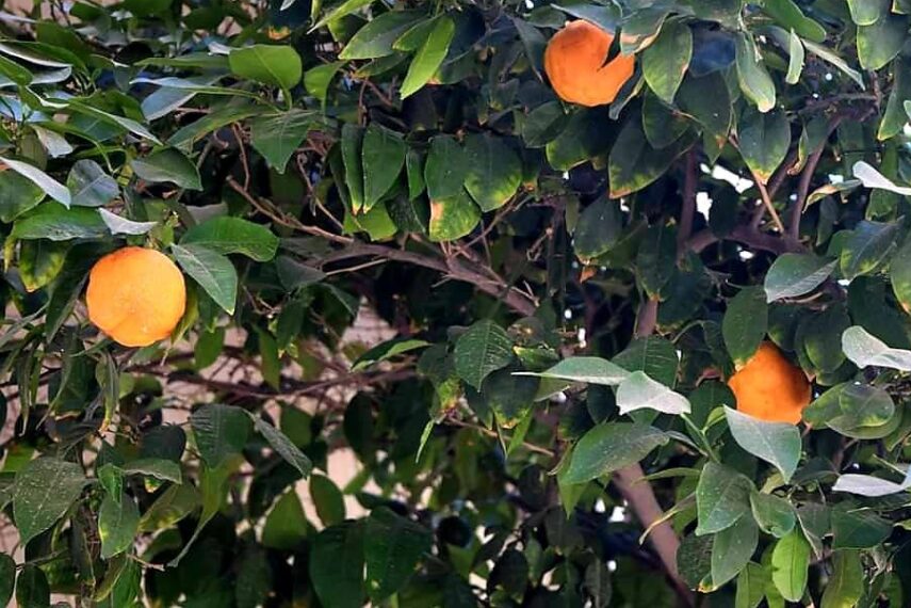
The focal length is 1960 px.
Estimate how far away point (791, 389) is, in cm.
161.7
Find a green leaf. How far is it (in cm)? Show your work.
Location: (609, 450)
Endpoints: (559, 476), (657, 429)
Span in the image = √((657 - 559)² + (476 - 429)²) = 109 px
True span ≈ 7.9 cm
Distance = focal length · true span / span in the image = 1960 · 7.9 / 109 = 142.1 cm
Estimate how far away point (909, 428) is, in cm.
154.9
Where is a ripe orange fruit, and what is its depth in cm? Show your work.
Location: (135, 296)
Endpoints: (92, 268), (177, 323)
Span in the image = √((177 - 92)² + (323 - 268)²) = 101 px
True span ≈ 7.7 cm
Distance = focal length · true span / span in the image = 1960 · 7.7 / 101 = 149.4 cm
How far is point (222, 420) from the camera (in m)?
1.710
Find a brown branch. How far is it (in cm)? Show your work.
Location: (442, 268)
Endpoints: (324, 256), (536, 302)
Span in the image = √((536 - 324)² + (302 - 256)²) = 217 px
True span ≈ 20.0 cm
Distance = focal length · true span / span in the image = 1960 · 20.0 / 217 = 180.6 cm
